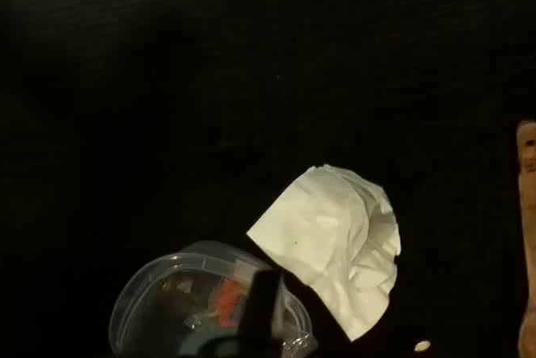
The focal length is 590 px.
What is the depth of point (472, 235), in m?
0.590
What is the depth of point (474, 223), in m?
0.583
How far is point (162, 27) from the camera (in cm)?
48.0
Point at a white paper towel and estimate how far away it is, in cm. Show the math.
Position in the image: (325, 231)
Edges: (289, 185), (390, 289)
Size in the image = √((390 − 289)² + (289 − 185)²) = 145 px
True size ≈ 14.1 cm
Distance = focal length × true size ÷ size in the image = 590 × 14.1 ÷ 145 = 57.4 cm
